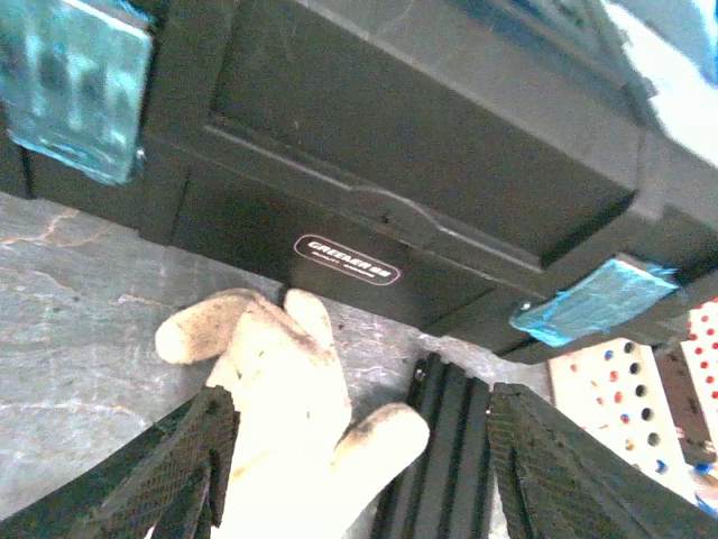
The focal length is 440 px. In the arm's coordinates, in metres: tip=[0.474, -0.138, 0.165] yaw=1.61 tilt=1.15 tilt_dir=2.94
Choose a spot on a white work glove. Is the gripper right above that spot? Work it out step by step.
White work glove: at (282, 427)
Spot straight below the gripper: (223, 518)
Error right in the image ~ 0.011 m
Error up in the image ~ 0.033 m
Image right, in the arm's axes = (cos(yaw), sin(yaw)) = (cos(1.61), sin(1.61)) = (-0.039, 0.999)
Image up, in the arm's axes = (-sin(yaw), cos(yaw)) = (-0.999, -0.039)
Move = error right * image right + error up * image up = 0.011 * (-0.039, 0.999) + 0.033 * (-0.999, -0.039) = (-0.033, 0.010) m
Target = tip + move = (0.474, -0.138) + (-0.033, 0.010) = (0.441, -0.128) m
Distance to move = sqrt((-0.033)**2 + 0.010**2) = 0.034 m
Lined up (within 0.02 m)? 0.034 >= 0.02, so no
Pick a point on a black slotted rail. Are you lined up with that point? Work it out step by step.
Black slotted rail: at (449, 460)
Spot straight below the gripper: (223, 518)
Error right in the image ~ 0.114 m
Error up in the image ~ 0.034 m
Image right, in the arm's axes = (cos(yaw), sin(yaw)) = (cos(1.61), sin(1.61)) = (-0.039, 0.999)
Image up, in the arm's axes = (-sin(yaw), cos(yaw)) = (-0.999, -0.039)
Move = error right * image right + error up * image up = 0.114 * (-0.039, 0.999) + 0.034 * (-0.999, -0.039) = (-0.038, 0.113) m
Target = tip + move = (0.474, -0.138) + (-0.038, 0.113) = (0.436, -0.025) m
Distance to move = sqrt((-0.038)**2 + 0.113**2) = 0.119 m
Lined up (within 0.02 m)? 0.119 >= 0.02, so no
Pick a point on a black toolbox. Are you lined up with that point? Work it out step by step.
Black toolbox: at (426, 147)
Spot straight below the gripper: (223, 518)
Error right in the image ~ 0.031 m
Error up in the image ~ 0.124 m
Image right, in the arm's axes = (cos(yaw), sin(yaw)) = (cos(1.61), sin(1.61)) = (-0.039, 0.999)
Image up, in the arm's axes = (-sin(yaw), cos(yaw)) = (-0.999, -0.039)
Move = error right * image right + error up * image up = 0.031 * (-0.039, 0.999) + 0.124 * (-0.999, -0.039) = (-0.125, 0.026) m
Target = tip + move = (0.474, -0.138) + (-0.125, 0.026) = (0.349, -0.112) m
Distance to move = sqrt((-0.125)**2 + 0.026**2) = 0.128 m
Lined up (within 0.02 m)? 0.128 >= 0.02, so no
